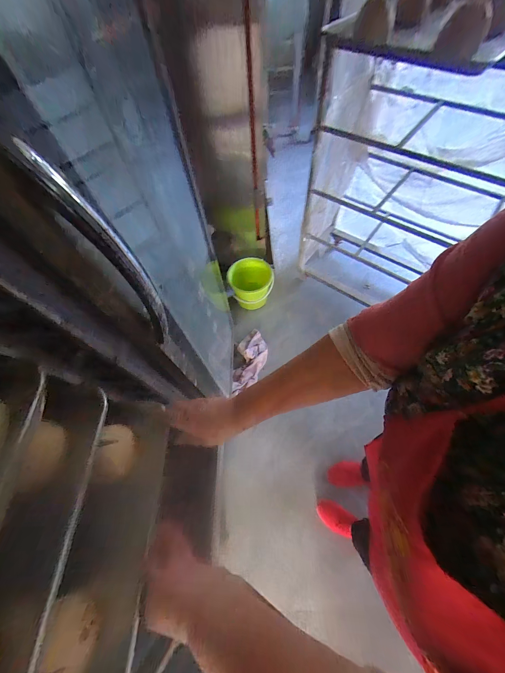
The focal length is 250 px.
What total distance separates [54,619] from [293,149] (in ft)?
7.29

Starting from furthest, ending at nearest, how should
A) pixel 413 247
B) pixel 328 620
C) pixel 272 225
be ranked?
pixel 272 225
pixel 413 247
pixel 328 620

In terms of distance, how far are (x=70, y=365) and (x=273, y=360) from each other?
1158 mm

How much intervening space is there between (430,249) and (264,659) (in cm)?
166.5

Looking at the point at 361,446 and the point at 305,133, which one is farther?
the point at 305,133

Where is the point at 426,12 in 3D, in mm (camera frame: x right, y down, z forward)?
(421, -782, 610)

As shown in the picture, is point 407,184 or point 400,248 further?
point 400,248

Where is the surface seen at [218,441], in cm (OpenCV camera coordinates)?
(-5.4, 16.6, 39.9)

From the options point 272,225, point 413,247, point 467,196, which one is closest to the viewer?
point 467,196

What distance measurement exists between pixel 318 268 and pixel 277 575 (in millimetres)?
1441

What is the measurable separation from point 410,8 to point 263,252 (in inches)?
41.59

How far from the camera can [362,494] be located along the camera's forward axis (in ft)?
3.28

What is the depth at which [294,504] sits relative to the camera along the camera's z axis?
103.0 cm

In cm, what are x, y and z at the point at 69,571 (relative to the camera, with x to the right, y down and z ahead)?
(-25.8, 33.1, 35.6)

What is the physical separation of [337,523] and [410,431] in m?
0.94

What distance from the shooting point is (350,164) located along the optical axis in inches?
44.73

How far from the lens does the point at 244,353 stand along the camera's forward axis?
131.8cm

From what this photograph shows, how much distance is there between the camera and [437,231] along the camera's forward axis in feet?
3.71

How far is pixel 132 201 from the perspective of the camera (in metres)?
0.85

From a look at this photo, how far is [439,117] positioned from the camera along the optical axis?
890mm

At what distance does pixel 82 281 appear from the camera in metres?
0.26

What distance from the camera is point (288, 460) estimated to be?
3.576 feet

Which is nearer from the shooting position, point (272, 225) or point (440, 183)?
point (440, 183)
